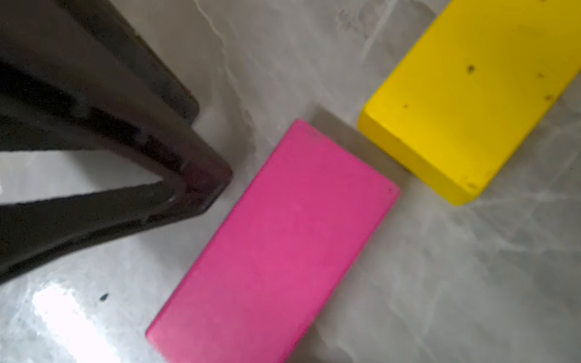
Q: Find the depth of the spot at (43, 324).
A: 10.7 cm
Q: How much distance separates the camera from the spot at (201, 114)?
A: 11.5 cm
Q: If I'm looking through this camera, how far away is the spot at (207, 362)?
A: 8.8 cm
